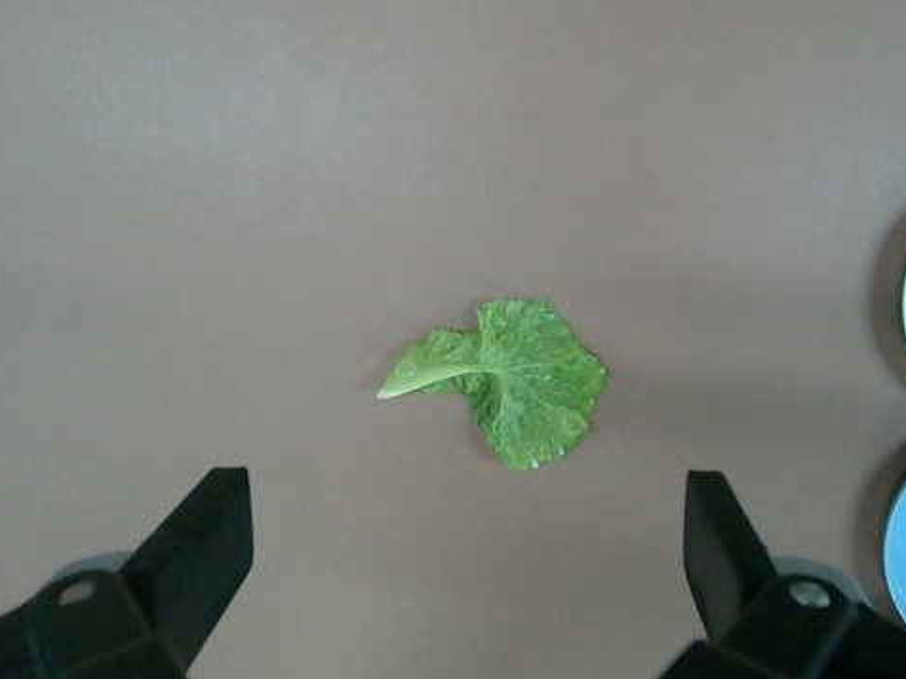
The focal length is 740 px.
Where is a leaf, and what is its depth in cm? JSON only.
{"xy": [531, 387], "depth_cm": 57.2}
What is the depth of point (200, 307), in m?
0.581
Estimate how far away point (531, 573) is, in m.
0.598
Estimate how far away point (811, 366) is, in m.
0.592
